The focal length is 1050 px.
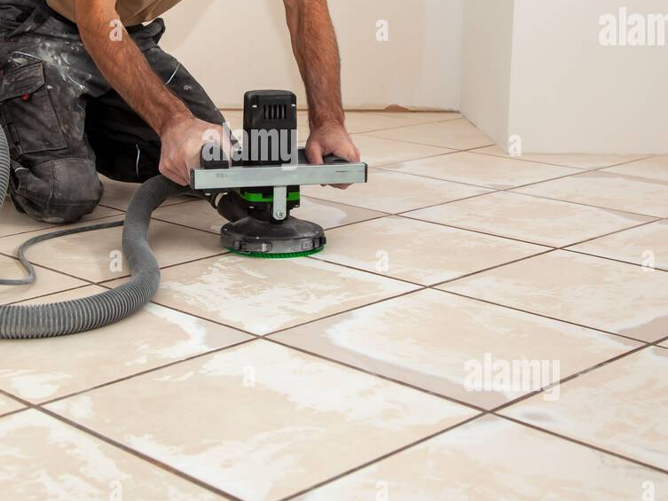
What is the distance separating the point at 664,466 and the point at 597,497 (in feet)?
0.37

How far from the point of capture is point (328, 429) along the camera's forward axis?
120cm

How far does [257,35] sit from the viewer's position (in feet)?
11.4

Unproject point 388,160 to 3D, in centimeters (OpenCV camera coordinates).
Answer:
(15, -24, 285)

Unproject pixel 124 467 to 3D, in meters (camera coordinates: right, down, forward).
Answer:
(-0.22, 0.23, 1.09)

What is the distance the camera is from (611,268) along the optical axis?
188cm

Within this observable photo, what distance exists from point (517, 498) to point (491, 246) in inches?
38.6

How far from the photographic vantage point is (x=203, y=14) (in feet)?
11.3

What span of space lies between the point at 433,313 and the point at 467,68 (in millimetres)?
2031

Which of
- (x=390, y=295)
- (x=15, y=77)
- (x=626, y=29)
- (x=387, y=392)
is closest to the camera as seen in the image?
(x=387, y=392)

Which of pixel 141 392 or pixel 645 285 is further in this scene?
pixel 645 285

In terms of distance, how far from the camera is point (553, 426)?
1.24 m

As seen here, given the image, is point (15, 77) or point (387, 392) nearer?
point (387, 392)

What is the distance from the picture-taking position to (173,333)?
4.86 ft

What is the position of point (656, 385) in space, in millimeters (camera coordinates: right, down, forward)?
(403, 168, 1369)

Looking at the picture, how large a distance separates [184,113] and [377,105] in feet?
6.17

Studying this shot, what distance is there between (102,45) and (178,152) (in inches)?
10.2

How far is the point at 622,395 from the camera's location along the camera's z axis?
1332mm

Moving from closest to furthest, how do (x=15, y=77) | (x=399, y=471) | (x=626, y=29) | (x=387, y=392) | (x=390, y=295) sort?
1. (x=399, y=471)
2. (x=387, y=392)
3. (x=390, y=295)
4. (x=15, y=77)
5. (x=626, y=29)

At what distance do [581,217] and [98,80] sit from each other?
107 centimetres

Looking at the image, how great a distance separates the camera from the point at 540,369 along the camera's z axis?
1.40 m

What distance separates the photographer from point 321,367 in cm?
138
